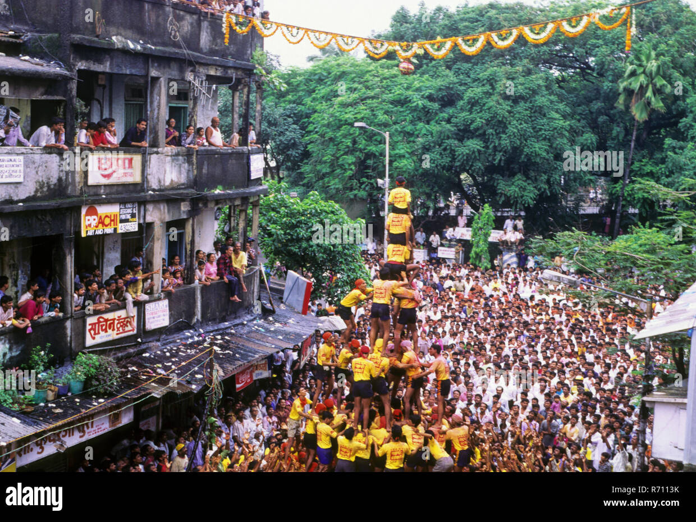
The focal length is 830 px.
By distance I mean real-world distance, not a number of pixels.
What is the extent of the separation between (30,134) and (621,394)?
1306 cm

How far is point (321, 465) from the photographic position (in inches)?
500

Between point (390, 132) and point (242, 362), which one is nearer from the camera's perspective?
point (242, 362)

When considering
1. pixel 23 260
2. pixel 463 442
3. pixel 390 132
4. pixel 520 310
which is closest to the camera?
pixel 463 442

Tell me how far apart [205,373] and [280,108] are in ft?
92.1

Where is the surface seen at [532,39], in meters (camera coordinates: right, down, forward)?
(3.53, -4.24, 15.86)

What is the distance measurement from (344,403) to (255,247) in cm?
782

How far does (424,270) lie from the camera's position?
31.1m

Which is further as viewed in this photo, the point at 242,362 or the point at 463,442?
the point at 242,362

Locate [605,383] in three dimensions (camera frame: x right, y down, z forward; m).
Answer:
(5.73, 2.72, 18.52)

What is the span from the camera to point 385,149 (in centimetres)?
3751

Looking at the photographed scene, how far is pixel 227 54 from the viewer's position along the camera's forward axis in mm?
18810

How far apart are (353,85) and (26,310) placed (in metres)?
28.0

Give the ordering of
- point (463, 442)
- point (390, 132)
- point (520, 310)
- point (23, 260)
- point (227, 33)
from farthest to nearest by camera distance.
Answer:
point (390, 132) → point (520, 310) → point (227, 33) → point (23, 260) → point (463, 442)

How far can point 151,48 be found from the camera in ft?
52.9

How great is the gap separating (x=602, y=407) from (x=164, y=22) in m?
11.6

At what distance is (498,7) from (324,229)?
21.5m

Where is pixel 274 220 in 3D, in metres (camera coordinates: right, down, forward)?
(-2.11, -1.15, 23.71)

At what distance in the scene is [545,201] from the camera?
39.4 metres

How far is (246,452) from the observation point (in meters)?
14.3

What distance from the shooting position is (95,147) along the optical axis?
15.2 metres

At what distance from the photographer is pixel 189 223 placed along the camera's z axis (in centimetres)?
1801

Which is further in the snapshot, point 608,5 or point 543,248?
point 608,5
